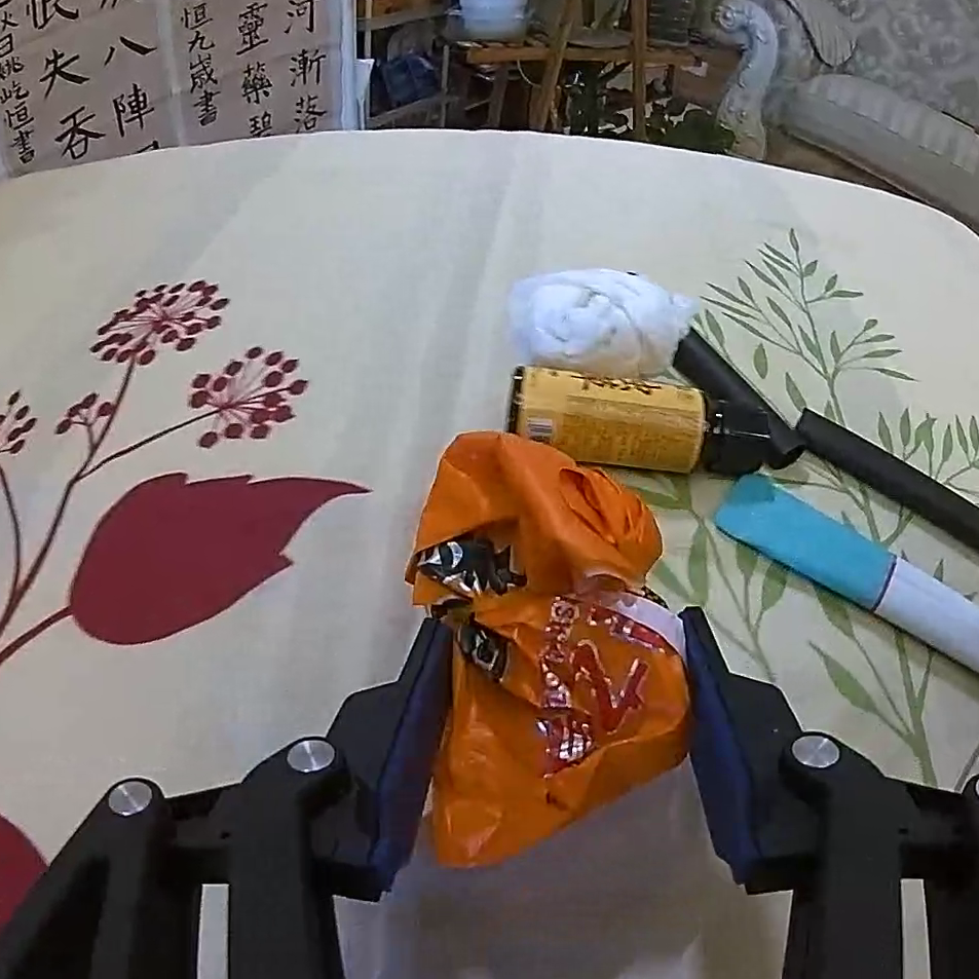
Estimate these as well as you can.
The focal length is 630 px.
Since the black cap at pixel <741, 439> won't move, the orange plastic bag at pixel <553, 662> must go to the right in the image to meet it.
Distance to the camera of the orange plastic bag at pixel <553, 662>, compared with the white crumpled tissue: closer.
The blue-and-white tube at pixel <851, 574> is offset from the white crumpled tissue at pixel <599, 323>, in the camera's directions, by 0.064 m to the right, 0.066 m down and 0.014 m back.
